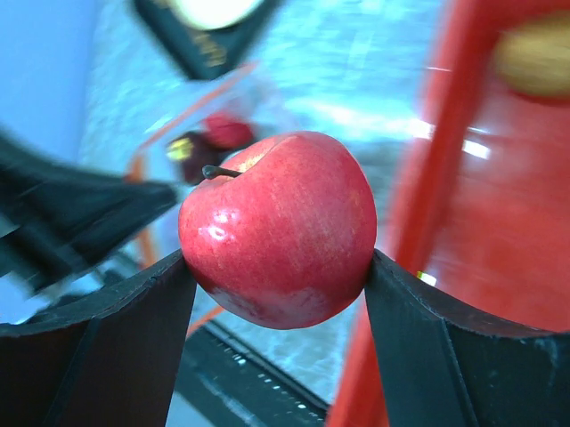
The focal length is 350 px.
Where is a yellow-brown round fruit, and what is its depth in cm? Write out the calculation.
Location: (531, 52)
Edge pixels: (532, 21), (532, 95)
Span in pixels = 95 − 21 = 74 px
Physical span ≈ 4.9 cm
Depth = focal length × physical span ÷ span in pixels = 350 × 4.9 ÷ 74 = 23.2 cm
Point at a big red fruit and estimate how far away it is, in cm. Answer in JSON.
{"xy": [278, 237], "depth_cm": 10.9}
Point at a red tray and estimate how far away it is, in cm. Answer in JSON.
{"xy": [479, 217], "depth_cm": 29.7}
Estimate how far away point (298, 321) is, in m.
0.125
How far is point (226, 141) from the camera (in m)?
0.385
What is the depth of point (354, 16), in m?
0.353
